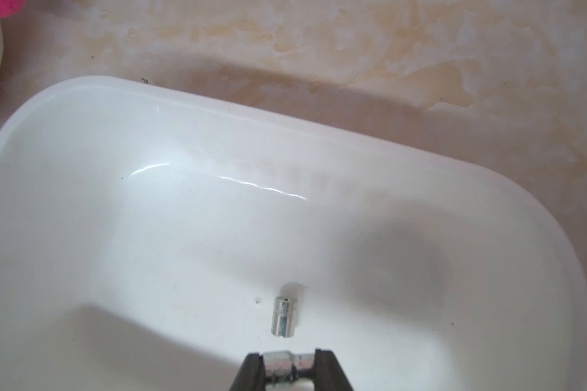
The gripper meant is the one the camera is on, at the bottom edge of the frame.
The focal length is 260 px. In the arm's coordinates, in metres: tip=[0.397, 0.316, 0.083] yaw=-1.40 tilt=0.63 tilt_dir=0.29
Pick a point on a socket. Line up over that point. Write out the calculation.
Socket: at (280, 366)
Spot straight below the gripper: (288, 373)
Offset right in the picture: about -0.002 m
Offset up in the picture: about 0.003 m
Picture right, in the arm's axes = (cos(yaw), sin(yaw)) = (cos(-1.40), sin(-1.40)) = (0.170, -0.985)
Picture up, in the arm's axes = (-sin(yaw), cos(yaw)) = (0.985, 0.170)
Move = offset right * picture right + offset up * picture up = -0.002 * (0.170, -0.985) + 0.003 * (0.985, 0.170) = (0.003, 0.002) m
Goal = tip + move = (0.397, 0.316) + (0.003, 0.002) = (0.400, 0.318) m
Length of the move = sqrt(0.003^2 + 0.002^2) = 0.004 m
Already lined up (within 0.02 m)? 0.004 < 0.02, so yes
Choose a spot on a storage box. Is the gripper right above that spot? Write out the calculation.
Storage box: at (80, 115)
Spot straight below the gripper: (288, 373)
Offset right in the picture: about -0.109 m
Offset up in the picture: about 0.106 m
Picture right, in the arm's axes = (cos(yaw), sin(yaw)) = (cos(-1.40), sin(-1.40)) = (0.170, -0.985)
Picture up, in the arm's axes = (-sin(yaw), cos(yaw)) = (0.985, 0.170)
Move = offset right * picture right + offset up * picture up = -0.109 * (0.170, -0.985) + 0.106 * (0.985, 0.170) = (0.086, 0.125) m
Goal = tip + move = (0.397, 0.316) + (0.086, 0.125) = (0.483, 0.441) m
Length of the move = sqrt(0.086^2 + 0.125^2) = 0.152 m
Lined up (within 0.02 m)? 0.152 >= 0.02, so no
